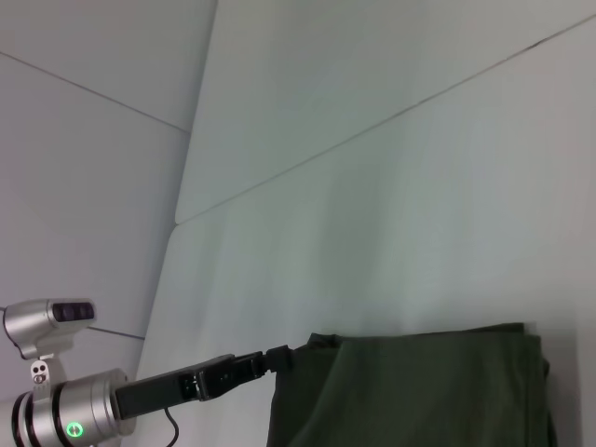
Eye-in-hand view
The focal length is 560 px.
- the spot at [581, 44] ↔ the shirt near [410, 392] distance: 26.5 cm
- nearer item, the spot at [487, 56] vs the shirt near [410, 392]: the shirt near [410, 392]
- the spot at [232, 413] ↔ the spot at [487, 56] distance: 45.7 cm
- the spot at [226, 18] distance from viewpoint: 110.7 cm
